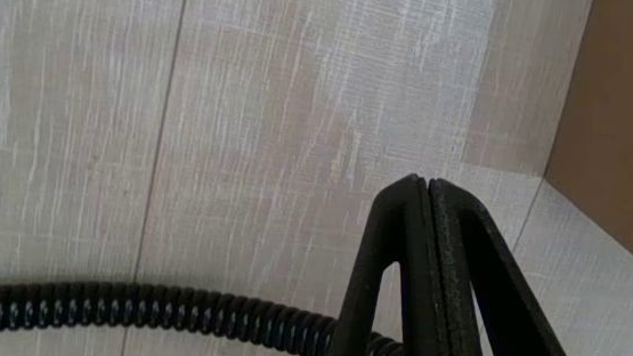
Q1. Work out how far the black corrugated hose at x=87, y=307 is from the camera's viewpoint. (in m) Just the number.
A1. 0.338

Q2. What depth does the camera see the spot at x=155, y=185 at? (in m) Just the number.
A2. 0.344

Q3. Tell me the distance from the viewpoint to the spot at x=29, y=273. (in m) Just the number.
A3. 0.346

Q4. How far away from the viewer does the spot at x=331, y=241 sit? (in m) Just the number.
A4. 0.379

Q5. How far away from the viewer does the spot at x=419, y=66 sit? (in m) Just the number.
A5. 0.352

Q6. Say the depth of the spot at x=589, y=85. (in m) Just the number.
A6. 0.362

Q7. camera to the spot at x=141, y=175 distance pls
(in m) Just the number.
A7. 0.341

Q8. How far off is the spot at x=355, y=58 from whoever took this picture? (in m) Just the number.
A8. 0.343

